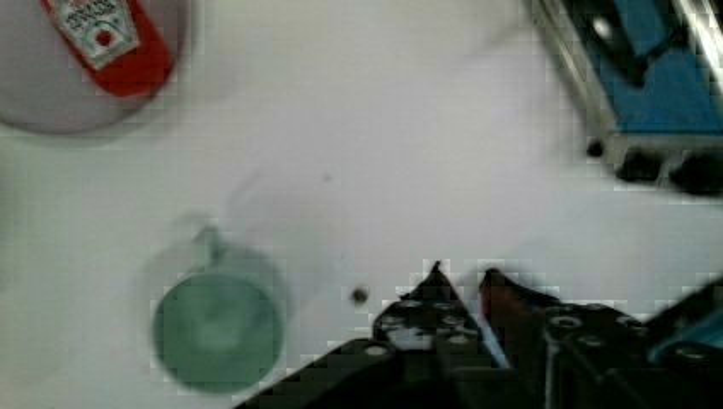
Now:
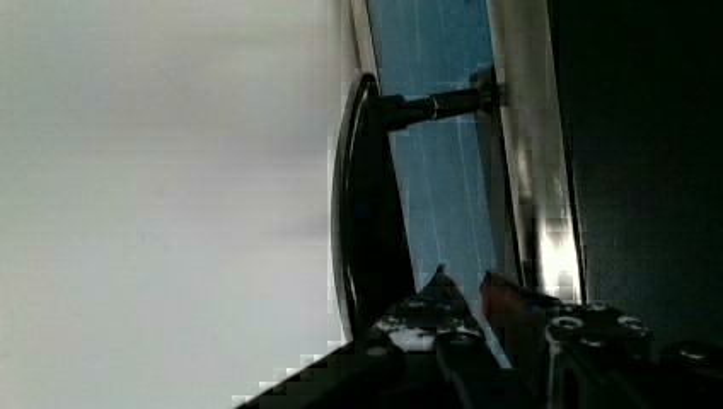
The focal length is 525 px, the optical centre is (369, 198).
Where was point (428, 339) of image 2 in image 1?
on the gripper
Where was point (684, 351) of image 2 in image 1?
on the gripper
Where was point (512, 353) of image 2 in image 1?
on the gripper
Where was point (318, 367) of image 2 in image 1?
on the gripper
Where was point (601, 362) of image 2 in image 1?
on the gripper
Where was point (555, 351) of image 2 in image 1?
on the gripper
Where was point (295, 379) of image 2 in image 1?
on the gripper
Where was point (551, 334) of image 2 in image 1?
on the gripper
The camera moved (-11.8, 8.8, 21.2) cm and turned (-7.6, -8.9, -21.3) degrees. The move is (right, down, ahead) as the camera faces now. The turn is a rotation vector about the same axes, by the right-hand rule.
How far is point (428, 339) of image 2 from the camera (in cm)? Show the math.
Match in image 1: it moves with the camera, so can't triangulate
Depth by eye ~ 11.2 cm
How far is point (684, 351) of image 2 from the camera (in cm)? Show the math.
Match in image 1: it moves with the camera, so can't triangulate
Depth by eye ~ 10.9 cm
